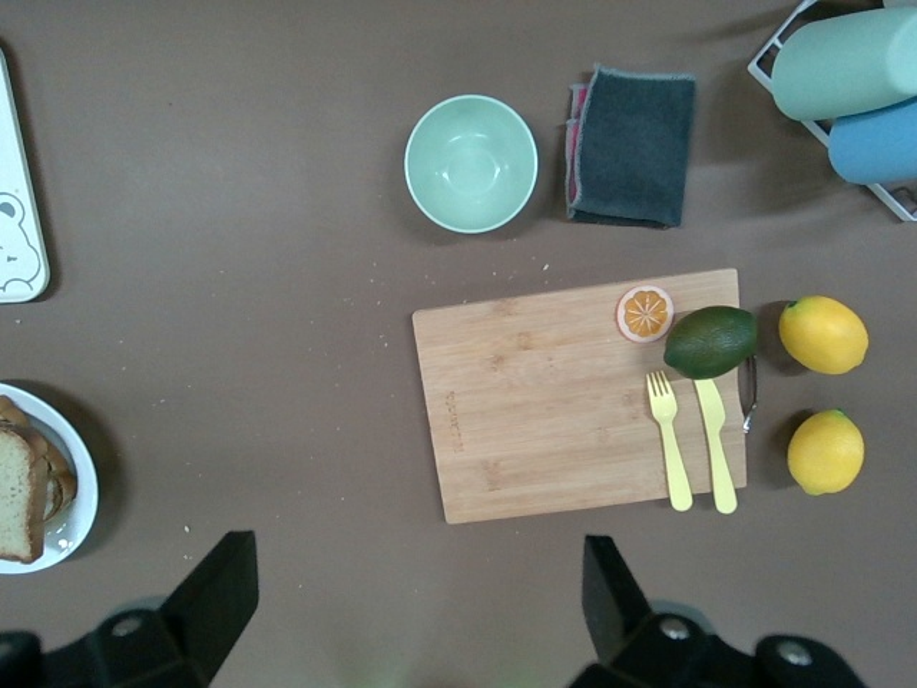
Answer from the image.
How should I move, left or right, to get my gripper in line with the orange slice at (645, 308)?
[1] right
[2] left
1

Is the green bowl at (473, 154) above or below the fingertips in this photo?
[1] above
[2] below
1

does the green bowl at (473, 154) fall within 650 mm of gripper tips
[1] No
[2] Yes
2

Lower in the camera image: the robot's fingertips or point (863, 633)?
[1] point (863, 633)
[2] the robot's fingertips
1

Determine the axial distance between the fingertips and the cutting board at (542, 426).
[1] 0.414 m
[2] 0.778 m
1

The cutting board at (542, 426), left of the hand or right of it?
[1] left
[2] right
2

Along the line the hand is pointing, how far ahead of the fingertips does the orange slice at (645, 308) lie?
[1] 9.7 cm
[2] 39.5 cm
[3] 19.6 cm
2

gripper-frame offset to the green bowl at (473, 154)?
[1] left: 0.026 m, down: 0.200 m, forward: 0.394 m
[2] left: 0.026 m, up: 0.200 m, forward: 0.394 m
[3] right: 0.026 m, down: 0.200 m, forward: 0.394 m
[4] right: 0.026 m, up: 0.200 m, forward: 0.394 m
4

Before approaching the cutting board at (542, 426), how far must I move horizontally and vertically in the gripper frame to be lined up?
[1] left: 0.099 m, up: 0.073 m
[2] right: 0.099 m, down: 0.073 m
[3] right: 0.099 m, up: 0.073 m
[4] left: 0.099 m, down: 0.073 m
2

